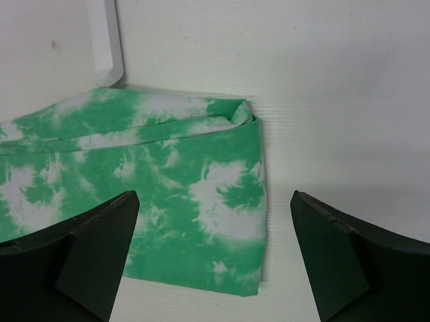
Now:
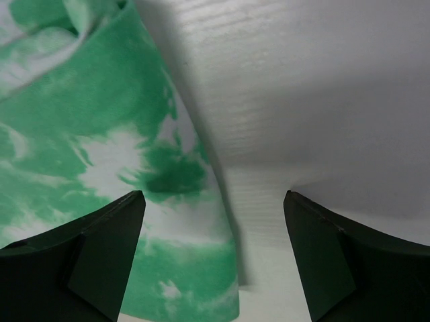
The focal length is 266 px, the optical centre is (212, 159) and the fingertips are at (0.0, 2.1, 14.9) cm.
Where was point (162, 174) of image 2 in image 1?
[244, 189]
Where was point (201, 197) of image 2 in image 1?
[257, 208]
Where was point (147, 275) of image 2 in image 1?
[205, 257]
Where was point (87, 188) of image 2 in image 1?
[189, 194]
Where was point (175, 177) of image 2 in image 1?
[250, 192]
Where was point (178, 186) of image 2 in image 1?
[249, 198]
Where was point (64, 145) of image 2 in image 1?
[199, 164]
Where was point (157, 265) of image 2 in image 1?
[214, 251]
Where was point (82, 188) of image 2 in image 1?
[186, 193]
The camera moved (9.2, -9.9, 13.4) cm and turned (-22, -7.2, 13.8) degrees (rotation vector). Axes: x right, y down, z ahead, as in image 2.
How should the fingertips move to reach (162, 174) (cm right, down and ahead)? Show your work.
Match in image 1: (244, 189)
Lens distortion: small
Corrected for the turn = (244, 189) rotated by (22, 7.2, -13.8) degrees = (274, 72)
Shift in x = 274 - 162 = 112 px
Pixels from centre = 274 - 212 = 62 px
Depth = (focal length * move right - pixels from centre * move ahead) / shift = (266 * 9.2 - 62 * 13.4) / 112 = (2447.2 - 830.8) / 112 = 1616.4 / 112 = 14.4 cm
Right of the camera = (x - centre x) * depth / focal length = (162 - 212) * 14.4 / 266 = -2.7 cm
Down from the camera = (y - centre y) * depth / focal length = (174 - 159) * 14.4 / 266 = 0.8 cm
Offset = (right, down, depth) - fingertips = (-2.7, 0.8, 14.4) - (0.0, 2.1, 14.9) = (-2.7, -1.3, -0.5) cm
Between the fingers? maybe
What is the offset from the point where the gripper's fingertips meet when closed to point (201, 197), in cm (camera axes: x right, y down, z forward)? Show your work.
Match in image 1: (257, 208)
Lens distortion: small
Corrected for the turn = (257, 208) rotated by (22, 7.2, -13.8) degrees = (291, 88)
Shift in y = 88 - 197 = -109 px
Pixels from centre = 88 - 159 = -71 px
Depth = (focal length * move down - pixels from centre * move ahead) / shift = (266 * (-9.9) - (-71) * 13.4) / (-109) = (-2633.4 - (-951.4)) / (-109) = -1682 / (-109) = 15.4 cm
Right of the camera = (x - centre x) * depth / focal length = (201 - 212) * 15.4 / 266 = -0.6 cm
Down from the camera = (y - centre y) * depth / focal length = (197 - 159) * 15.4 / 266 = 2.2 cm
Offset = (right, down, depth) - fingertips = (-0.6, 2.2, 15.4) - (0.0, 2.1, 14.9) = (-0.6, 0.1, 0.5) cm
Between the fingers? yes
